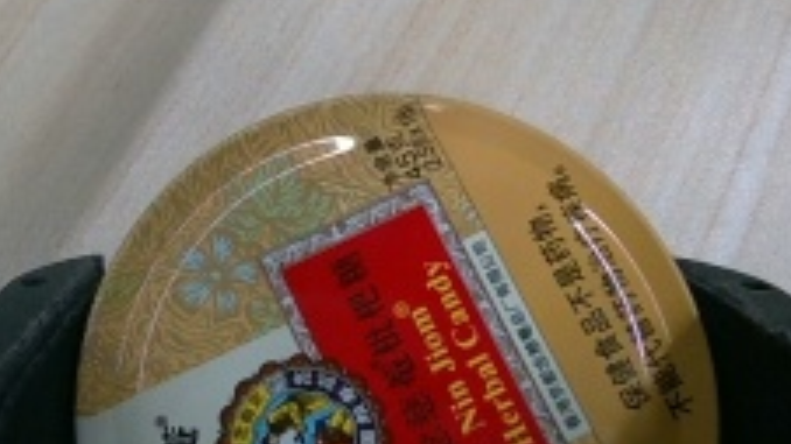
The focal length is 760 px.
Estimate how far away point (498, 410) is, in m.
0.083
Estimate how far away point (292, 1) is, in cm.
11.7
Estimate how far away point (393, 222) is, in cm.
7.4
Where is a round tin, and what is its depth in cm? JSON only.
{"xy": [400, 396], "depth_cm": 8.3}
